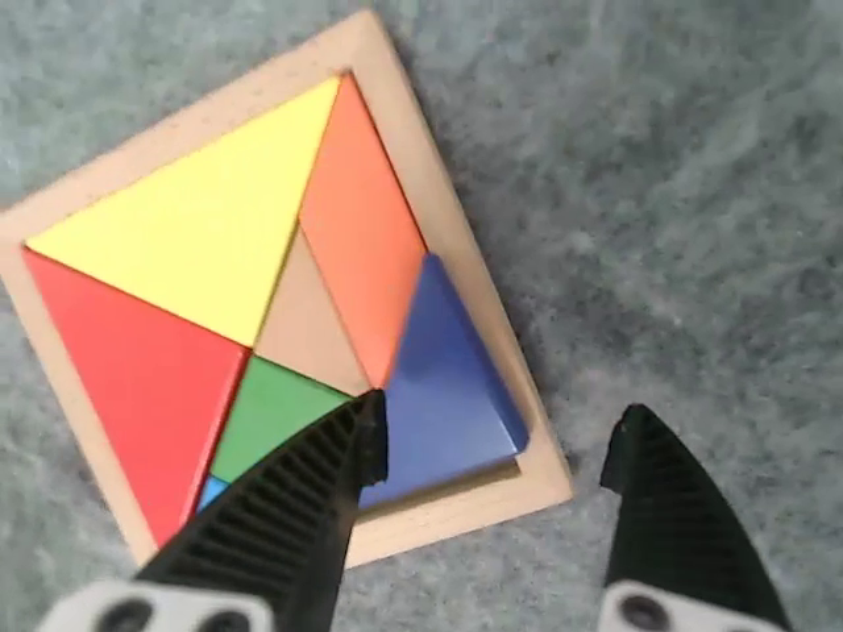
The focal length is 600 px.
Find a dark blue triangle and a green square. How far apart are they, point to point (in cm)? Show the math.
Dark blue triangle: pixel (443, 382), depth ≈ 14.6 cm
Green square: pixel (277, 402), depth ≈ 15.6 cm
Offset in the image plane ≈ 4.3 cm
Depth offset = 15.6 - 14.6 = 1.0 cm
Straight-line distance = √(offset in the image plane² + depth offset²) = √(4.3² + 1.0²) = 4.4 cm
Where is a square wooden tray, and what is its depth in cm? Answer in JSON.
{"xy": [415, 171], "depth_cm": 13.9}
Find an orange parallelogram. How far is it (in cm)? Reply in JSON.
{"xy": [362, 224], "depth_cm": 14.3}
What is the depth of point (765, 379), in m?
0.13
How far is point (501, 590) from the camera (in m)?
0.16
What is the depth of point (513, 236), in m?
0.14
